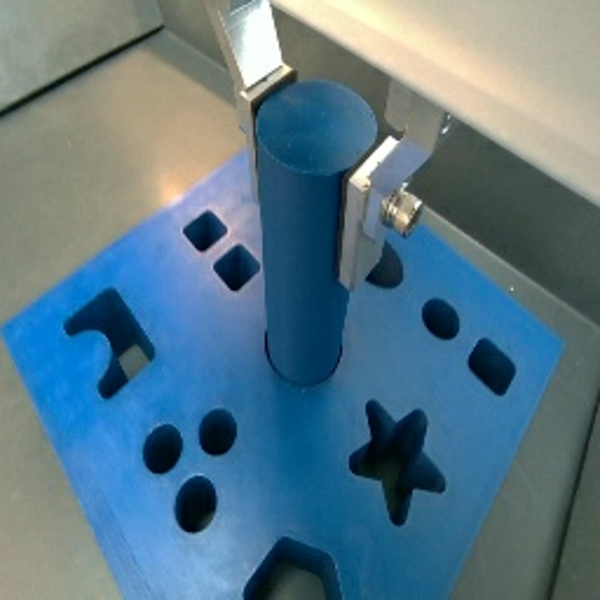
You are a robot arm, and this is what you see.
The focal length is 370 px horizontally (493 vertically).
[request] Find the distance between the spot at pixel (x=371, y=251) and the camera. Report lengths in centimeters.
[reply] roughly 12.6 centimeters
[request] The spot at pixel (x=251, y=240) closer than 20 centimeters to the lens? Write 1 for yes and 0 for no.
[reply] 0
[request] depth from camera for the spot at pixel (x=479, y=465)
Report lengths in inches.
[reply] roughly 6.9 inches
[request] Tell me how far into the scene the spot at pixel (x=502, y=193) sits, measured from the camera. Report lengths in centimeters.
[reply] roughly 27.7 centimeters
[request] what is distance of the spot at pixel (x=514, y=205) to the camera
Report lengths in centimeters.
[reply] roughly 27.5 centimeters
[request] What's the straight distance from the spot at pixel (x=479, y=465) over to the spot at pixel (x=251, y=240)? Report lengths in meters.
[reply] roughly 0.158 meters
